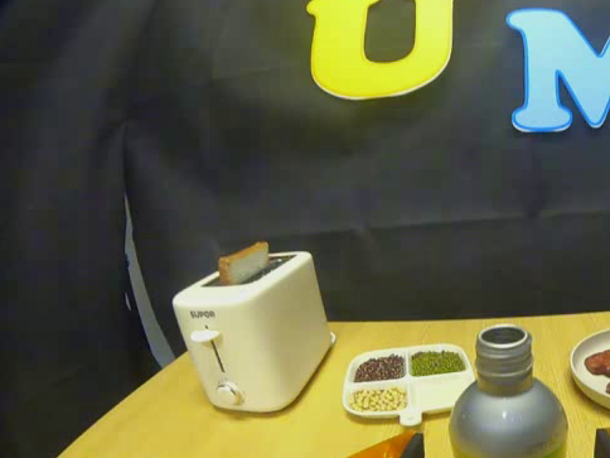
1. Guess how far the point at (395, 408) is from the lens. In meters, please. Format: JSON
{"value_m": 0.400}
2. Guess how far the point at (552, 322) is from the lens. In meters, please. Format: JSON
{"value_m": 0.523}
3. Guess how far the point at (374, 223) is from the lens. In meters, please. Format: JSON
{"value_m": 0.737}
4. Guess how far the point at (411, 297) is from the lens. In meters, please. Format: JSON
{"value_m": 0.723}
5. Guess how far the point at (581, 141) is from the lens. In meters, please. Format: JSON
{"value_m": 0.586}
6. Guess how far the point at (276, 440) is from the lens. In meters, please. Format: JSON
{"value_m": 0.402}
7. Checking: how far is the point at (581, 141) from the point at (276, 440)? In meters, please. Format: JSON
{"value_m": 0.701}
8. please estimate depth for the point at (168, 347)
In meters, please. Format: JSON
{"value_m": 0.973}
